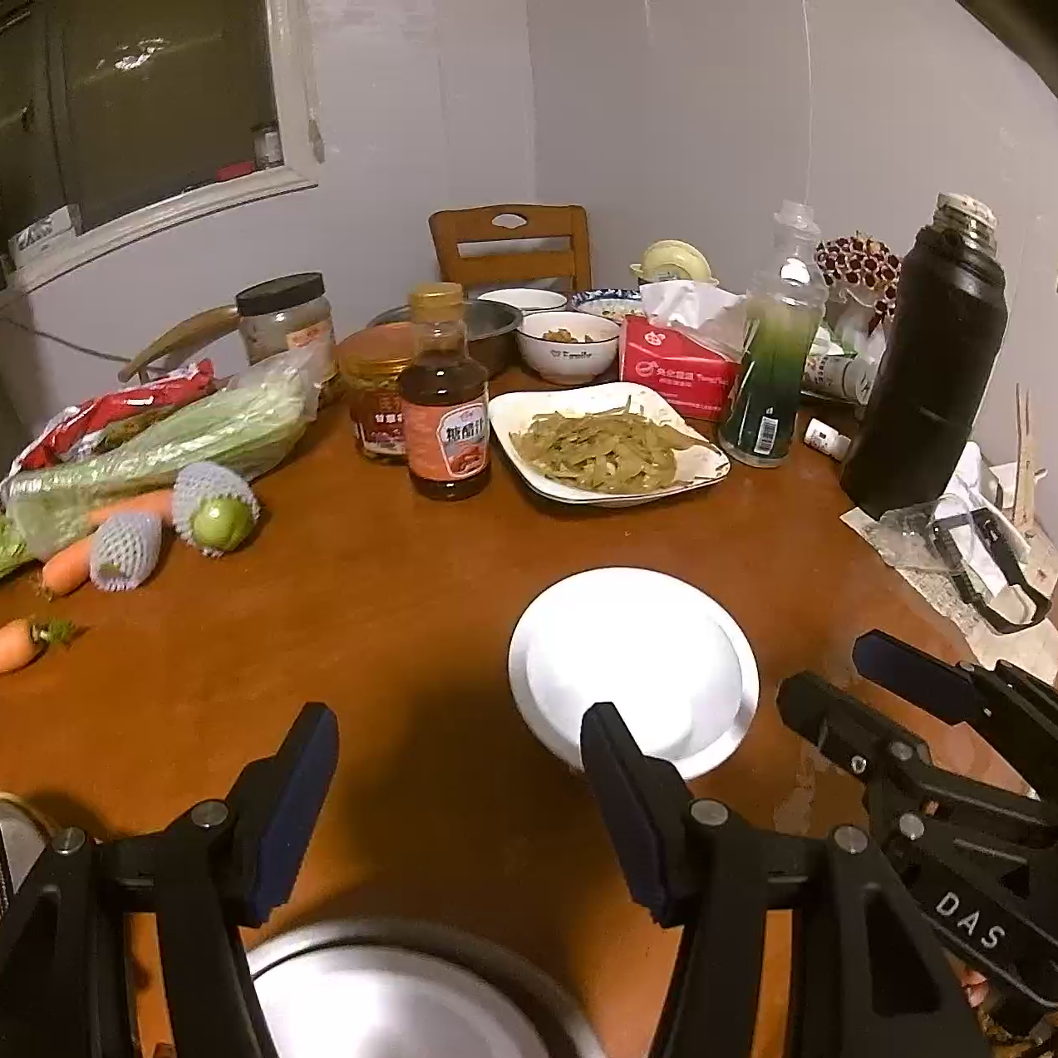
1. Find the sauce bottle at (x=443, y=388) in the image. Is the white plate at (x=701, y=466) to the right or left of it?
right
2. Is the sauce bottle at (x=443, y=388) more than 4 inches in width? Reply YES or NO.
NO
